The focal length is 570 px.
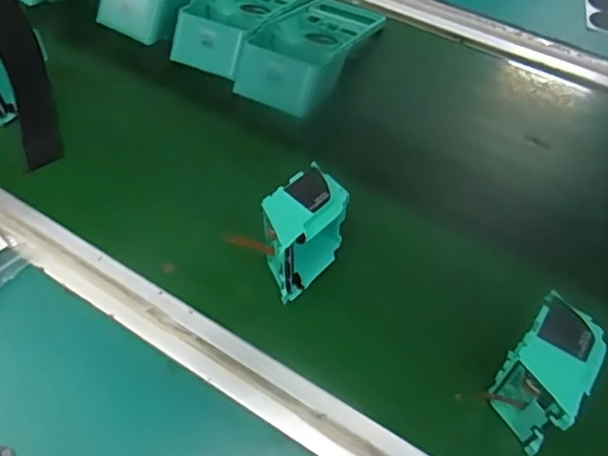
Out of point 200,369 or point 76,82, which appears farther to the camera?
point 76,82

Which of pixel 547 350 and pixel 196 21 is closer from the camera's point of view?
pixel 547 350

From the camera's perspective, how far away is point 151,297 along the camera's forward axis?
420mm

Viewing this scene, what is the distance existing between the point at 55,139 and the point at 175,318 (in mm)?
147

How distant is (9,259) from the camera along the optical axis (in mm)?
431

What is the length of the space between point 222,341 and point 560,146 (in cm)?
34.4

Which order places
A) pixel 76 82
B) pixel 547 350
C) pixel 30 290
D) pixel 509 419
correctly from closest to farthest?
pixel 547 350 < pixel 509 419 < pixel 30 290 < pixel 76 82

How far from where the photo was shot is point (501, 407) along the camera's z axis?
373 millimetres

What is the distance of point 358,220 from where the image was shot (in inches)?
18.21

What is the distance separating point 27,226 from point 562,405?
40.5cm

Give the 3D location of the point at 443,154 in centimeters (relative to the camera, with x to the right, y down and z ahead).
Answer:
(12.5, -6.6, 51.4)

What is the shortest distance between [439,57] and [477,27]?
0.07 meters

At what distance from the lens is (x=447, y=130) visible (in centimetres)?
53.1

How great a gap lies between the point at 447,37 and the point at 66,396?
1.641 feet

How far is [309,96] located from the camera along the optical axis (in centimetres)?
51.0

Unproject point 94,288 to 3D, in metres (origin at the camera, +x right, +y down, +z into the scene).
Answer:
(-0.157, 0.045, 0.427)

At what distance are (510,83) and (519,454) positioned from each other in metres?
0.35

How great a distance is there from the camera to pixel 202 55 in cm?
54.3

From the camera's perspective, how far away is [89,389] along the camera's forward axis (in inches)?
15.41

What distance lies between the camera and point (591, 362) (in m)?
0.32

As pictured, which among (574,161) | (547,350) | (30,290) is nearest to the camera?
(547,350)

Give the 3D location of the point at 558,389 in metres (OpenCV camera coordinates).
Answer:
(0.139, 0.089, 0.314)

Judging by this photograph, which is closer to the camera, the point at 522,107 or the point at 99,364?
the point at 99,364
